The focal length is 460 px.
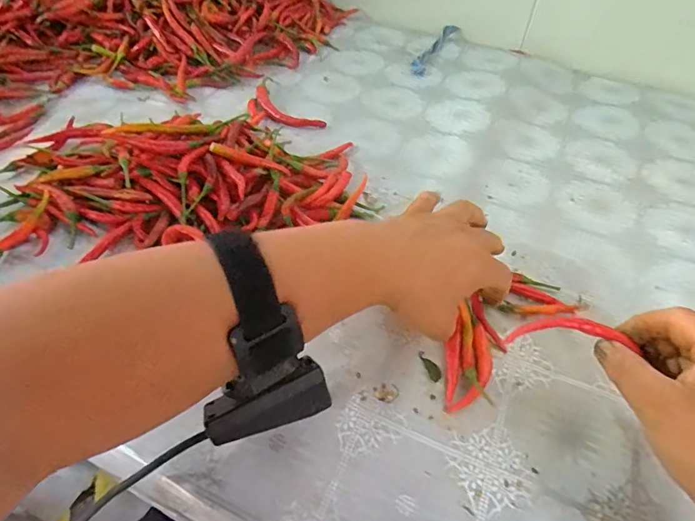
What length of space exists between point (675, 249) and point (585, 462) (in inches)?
9.49

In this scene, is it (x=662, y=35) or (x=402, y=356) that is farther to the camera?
(x=662, y=35)

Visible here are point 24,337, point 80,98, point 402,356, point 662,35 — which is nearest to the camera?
point 24,337

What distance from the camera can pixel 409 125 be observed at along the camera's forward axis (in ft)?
1.728

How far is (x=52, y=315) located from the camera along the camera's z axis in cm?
19.4

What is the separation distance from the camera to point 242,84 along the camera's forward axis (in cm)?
57.9

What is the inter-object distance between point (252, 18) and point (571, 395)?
60.0 centimetres

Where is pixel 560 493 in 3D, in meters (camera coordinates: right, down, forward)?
(0.128, 0.140, 0.274)

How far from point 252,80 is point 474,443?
499mm

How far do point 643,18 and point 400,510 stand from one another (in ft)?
2.607

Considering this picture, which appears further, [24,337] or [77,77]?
[77,77]

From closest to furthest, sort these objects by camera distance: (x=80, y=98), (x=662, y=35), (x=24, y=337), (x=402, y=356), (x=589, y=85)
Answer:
(x=24, y=337), (x=402, y=356), (x=80, y=98), (x=589, y=85), (x=662, y=35)

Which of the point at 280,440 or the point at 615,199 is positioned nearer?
the point at 280,440

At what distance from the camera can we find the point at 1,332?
184 mm

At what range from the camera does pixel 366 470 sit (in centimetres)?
27.7

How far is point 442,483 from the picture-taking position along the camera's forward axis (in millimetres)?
273

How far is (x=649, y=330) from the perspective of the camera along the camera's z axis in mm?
273

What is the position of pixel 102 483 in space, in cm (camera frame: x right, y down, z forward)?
(-50.6, 46.1, 94.1)

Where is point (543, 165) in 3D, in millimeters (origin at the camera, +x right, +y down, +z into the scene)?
(213, -103, 496)

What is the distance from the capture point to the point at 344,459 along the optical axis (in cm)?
28.0

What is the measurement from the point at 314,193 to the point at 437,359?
0.597ft

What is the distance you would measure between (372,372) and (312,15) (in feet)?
1.931

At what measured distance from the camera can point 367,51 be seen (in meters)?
0.661
